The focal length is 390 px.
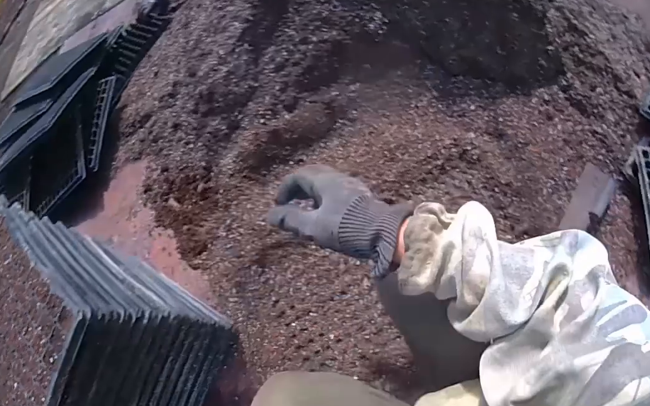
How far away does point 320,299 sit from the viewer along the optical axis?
0.74 m

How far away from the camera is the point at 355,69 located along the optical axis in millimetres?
808

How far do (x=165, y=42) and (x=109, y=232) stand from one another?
0.55 meters

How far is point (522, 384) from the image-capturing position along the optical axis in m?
0.21

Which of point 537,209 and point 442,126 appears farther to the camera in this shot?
point 442,126

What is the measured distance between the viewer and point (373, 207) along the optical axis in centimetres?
33.4

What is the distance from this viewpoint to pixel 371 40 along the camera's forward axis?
0.78m

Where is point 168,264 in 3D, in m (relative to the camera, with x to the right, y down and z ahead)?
(-0.380, 0.130, 0.868)

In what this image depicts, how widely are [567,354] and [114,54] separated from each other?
139.3 cm

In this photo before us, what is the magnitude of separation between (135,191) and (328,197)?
827 millimetres

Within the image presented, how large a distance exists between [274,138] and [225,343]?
442 millimetres

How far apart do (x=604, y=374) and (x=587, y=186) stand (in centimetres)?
70.4

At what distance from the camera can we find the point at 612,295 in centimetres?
22.6

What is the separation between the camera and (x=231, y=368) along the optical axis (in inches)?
29.59

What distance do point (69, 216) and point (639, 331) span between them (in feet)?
4.15

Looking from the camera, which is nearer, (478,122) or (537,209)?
(537,209)

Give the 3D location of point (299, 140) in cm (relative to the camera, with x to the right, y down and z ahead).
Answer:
(-5.9, -13.7, 85.3)

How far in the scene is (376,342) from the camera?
27.16 inches

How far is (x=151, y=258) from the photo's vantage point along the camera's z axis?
0.88m

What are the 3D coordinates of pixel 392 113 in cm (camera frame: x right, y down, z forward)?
(14.0, -19.5, 81.8)
